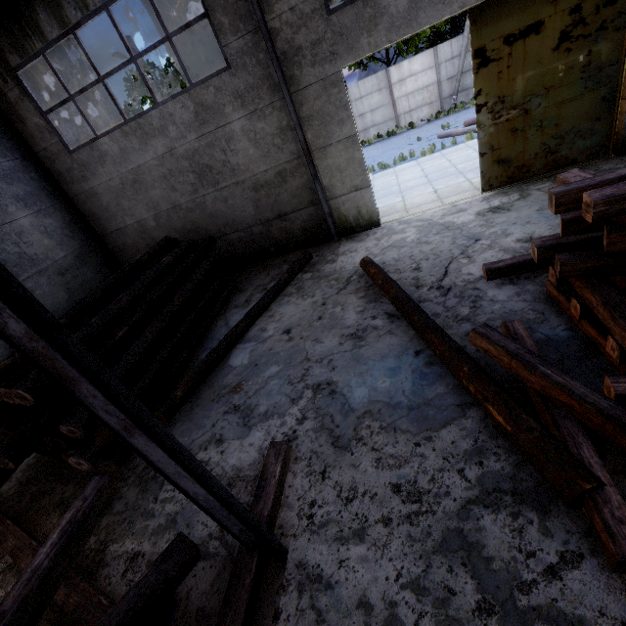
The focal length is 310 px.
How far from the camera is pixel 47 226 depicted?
9320mm

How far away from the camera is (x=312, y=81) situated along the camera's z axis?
7.33 metres

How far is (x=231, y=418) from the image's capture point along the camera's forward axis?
5.00 meters

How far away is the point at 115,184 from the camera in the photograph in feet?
31.2

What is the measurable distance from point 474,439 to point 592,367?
5.34 feet

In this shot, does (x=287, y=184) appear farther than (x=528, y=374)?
Yes

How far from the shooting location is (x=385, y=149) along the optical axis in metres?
18.6

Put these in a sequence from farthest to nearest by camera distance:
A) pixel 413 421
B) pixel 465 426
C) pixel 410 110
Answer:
pixel 410 110 → pixel 413 421 → pixel 465 426

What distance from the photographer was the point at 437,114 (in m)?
20.3

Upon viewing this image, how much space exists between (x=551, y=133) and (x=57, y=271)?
541 inches

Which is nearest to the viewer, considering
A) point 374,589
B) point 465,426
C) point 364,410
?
point 374,589

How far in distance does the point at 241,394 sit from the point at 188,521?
1951 millimetres

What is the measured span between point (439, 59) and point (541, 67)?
16.7m

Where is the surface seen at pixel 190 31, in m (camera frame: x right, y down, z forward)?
(-31.25, -71.59, 79.69)

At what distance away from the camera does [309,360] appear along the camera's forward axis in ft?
17.9

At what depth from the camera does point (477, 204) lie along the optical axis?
798 centimetres

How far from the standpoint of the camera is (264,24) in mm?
6664

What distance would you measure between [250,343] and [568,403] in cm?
518

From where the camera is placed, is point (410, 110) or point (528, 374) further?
point (410, 110)

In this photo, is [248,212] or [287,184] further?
[248,212]

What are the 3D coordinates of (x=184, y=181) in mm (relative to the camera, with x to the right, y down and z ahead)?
(-3759, -3845, 9148)

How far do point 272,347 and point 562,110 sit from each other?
848 cm

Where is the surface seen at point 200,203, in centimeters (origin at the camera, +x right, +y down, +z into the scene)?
(-343, -331, 949)
